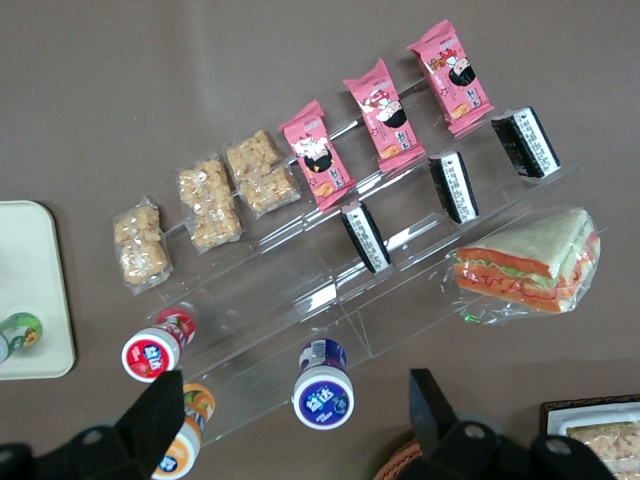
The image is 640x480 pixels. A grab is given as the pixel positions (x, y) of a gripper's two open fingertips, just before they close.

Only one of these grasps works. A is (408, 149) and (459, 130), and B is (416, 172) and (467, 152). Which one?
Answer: B

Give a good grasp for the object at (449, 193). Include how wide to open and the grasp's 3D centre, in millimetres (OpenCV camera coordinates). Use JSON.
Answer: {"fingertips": [[429, 204], [473, 179]], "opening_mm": 56, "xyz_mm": [141, -54, 427]}

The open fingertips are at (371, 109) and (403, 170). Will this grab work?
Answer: No

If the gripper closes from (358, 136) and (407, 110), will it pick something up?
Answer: Yes

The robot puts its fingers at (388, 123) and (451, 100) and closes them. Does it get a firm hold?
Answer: No

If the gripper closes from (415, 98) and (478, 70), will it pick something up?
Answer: Yes

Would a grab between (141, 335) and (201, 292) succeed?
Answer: No

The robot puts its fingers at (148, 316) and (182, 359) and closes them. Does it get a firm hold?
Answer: Yes

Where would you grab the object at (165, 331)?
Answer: [[144, 314], [166, 375]]

